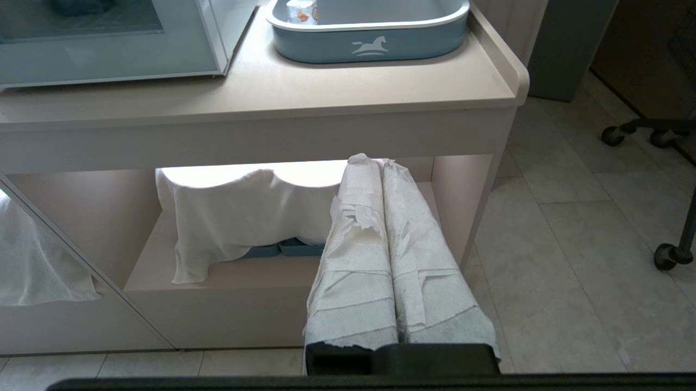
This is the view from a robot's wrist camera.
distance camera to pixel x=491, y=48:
1.7 ft
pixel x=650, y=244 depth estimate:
4.3 ft
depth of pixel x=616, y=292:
3.9 ft
